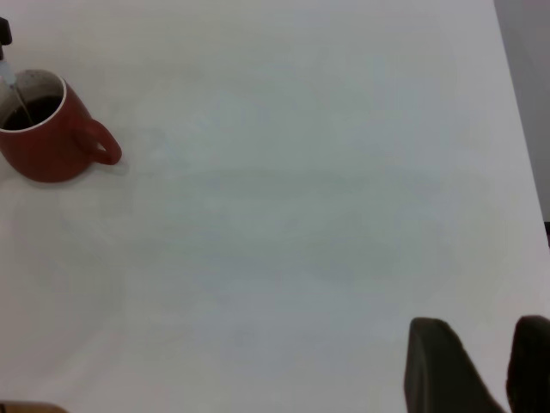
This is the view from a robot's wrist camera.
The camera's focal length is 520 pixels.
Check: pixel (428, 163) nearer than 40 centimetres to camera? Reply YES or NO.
NO.
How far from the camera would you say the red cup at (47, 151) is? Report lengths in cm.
Roughly 52.2 centimetres.
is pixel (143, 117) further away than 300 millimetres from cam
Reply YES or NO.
YES.
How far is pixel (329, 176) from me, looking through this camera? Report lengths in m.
Roughly 0.568 metres.
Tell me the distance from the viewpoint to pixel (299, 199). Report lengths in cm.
Roughly 55.4 centimetres.
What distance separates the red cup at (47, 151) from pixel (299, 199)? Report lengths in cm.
Roughly 25.8 centimetres.
